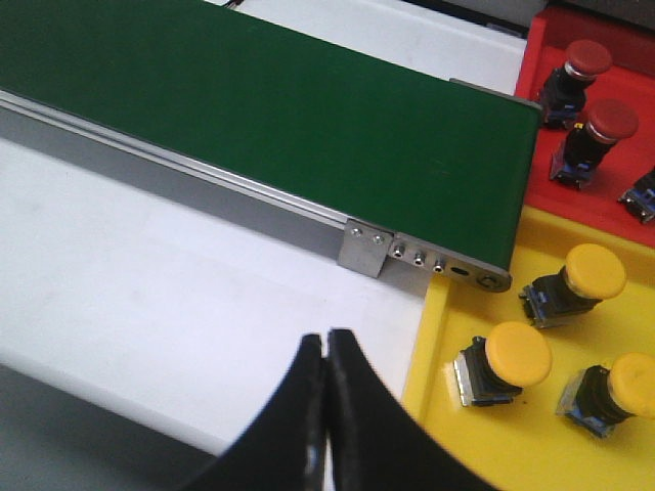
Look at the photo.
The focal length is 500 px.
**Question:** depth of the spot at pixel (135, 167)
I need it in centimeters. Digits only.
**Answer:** 42.5

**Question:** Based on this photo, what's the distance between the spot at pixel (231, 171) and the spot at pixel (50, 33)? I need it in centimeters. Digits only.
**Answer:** 20.0

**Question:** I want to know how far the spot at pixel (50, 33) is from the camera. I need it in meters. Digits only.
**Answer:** 0.402

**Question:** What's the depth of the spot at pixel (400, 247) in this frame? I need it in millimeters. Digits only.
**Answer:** 336

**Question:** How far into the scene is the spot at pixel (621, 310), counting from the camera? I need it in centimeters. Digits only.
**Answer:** 39.3

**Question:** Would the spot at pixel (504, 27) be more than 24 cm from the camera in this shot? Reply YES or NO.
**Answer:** YES

